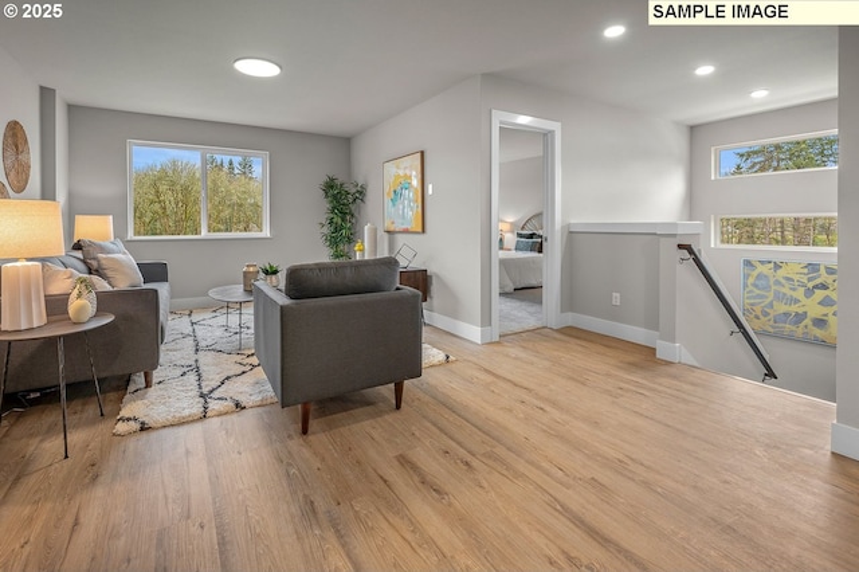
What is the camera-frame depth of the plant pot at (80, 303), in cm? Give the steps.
Edges: (81, 283), (81, 323)
True span parallel to the image plane ≈ 20.1 cm
Apparent span = 323 − 283 = 40 px
Focal length ≈ 450 px
Depth = focal length × true span ÷ apparent span = 450 × 20.1 ÷ 40 = 226.1 cm
